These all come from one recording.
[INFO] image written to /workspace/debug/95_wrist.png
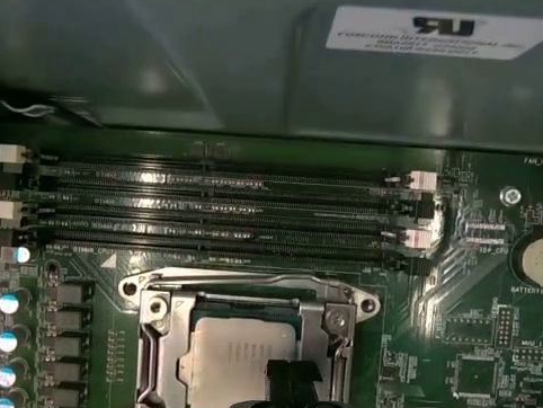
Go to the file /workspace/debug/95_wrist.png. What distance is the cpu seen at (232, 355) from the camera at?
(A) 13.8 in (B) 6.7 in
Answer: B
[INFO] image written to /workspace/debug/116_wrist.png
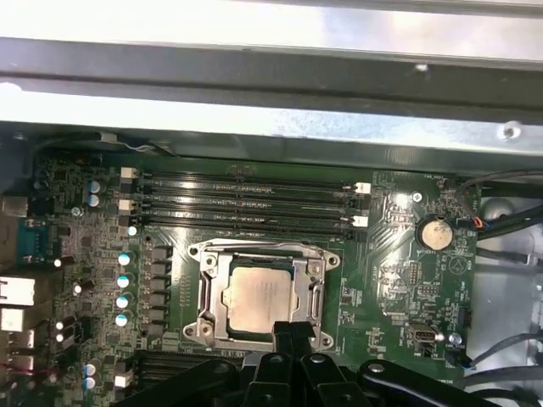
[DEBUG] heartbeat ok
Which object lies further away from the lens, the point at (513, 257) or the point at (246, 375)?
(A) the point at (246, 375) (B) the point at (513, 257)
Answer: B
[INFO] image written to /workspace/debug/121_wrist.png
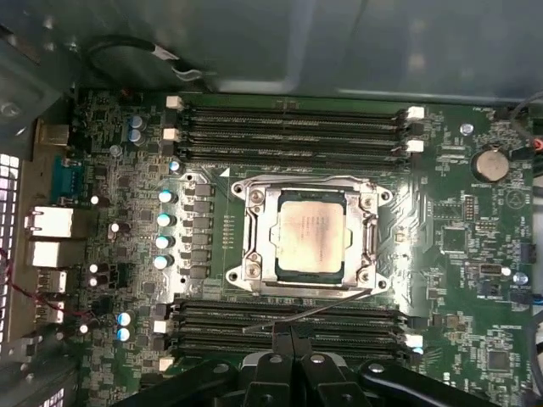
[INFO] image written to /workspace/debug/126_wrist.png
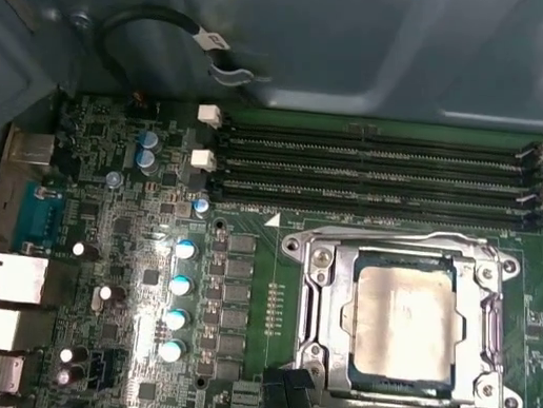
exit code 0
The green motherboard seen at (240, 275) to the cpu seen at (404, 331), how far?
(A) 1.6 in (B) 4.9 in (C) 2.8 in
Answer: C
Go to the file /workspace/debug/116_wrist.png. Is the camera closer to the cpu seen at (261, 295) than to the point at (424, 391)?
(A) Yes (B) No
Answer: B
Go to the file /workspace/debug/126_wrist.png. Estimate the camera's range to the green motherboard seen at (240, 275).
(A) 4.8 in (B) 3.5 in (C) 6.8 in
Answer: C
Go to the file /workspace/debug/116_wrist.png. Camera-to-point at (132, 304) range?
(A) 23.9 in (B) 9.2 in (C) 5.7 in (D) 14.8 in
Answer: B
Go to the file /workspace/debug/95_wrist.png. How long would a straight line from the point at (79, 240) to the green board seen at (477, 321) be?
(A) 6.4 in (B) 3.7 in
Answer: A
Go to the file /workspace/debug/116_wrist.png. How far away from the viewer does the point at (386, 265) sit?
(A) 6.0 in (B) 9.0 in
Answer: B
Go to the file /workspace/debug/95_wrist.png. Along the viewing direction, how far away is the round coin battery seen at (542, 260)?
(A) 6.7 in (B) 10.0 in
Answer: A
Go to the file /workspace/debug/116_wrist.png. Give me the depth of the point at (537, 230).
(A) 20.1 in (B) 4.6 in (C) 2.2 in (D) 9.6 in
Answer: D
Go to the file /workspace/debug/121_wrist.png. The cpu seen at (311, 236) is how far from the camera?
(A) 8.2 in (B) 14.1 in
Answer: A
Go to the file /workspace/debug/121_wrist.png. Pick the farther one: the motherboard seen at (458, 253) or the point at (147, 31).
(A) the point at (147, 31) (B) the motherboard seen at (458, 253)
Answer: B
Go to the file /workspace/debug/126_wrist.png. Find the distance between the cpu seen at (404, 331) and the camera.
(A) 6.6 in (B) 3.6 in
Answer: A
